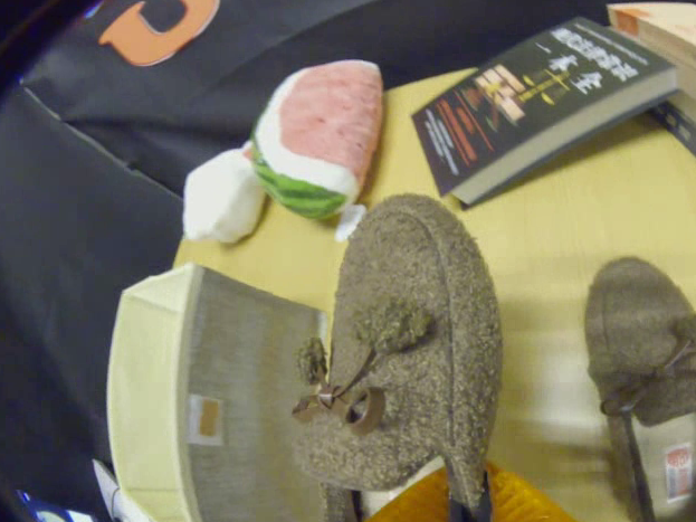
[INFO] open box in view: yes
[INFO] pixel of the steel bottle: not visible
